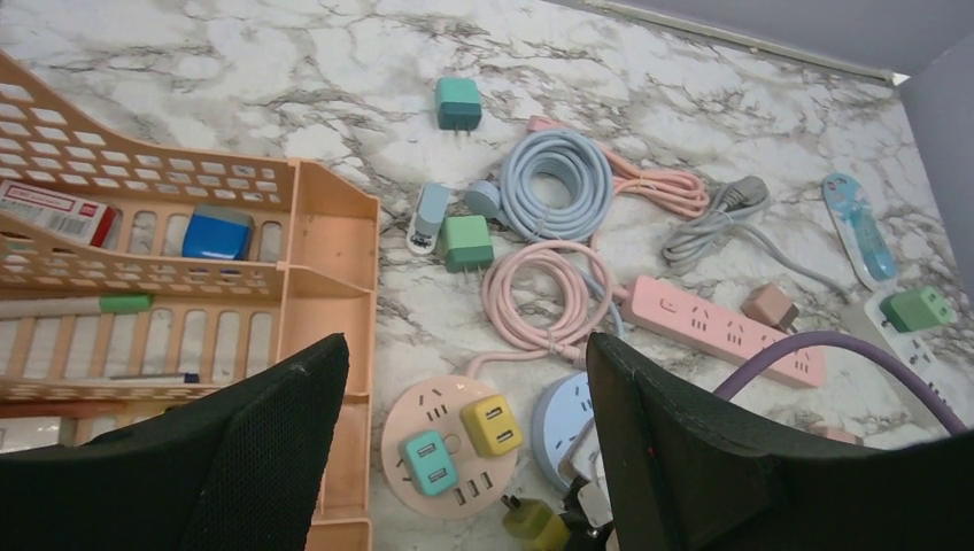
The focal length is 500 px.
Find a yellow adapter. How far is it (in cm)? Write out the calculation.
Pixel: (492, 425)
Endpoints: (479, 400), (505, 455)
Apparent span = sqrt((505 - 479)^2 + (455 - 400)^2) = 61 px
Actual span ≈ 4.2 cm
Distance = focal length * actual span / apparent span = 500 * 4.2 / 61 = 34.4 cm
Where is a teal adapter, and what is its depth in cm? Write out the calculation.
Pixel: (427, 462)
Endpoints: (416, 435), (443, 492)
Apparent span = sqrt((443 - 416)^2 + (492 - 435)^2) = 63 px
Actual span ≈ 4.1 cm
Distance = focal length * actual span / apparent span = 500 * 4.1 / 63 = 32.5 cm
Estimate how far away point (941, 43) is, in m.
0.737
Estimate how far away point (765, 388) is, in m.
0.520
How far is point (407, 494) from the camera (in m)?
0.366
